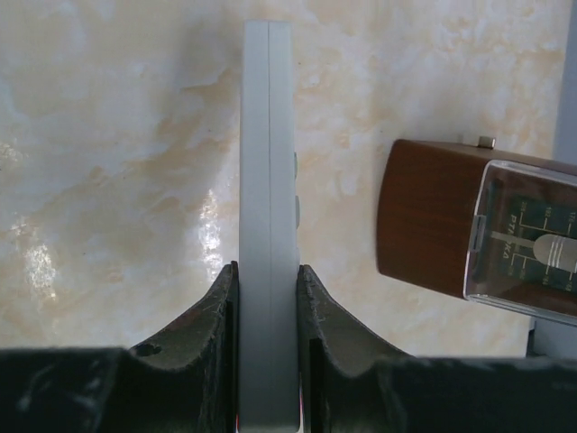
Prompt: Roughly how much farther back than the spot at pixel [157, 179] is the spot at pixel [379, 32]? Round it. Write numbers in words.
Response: four centimetres

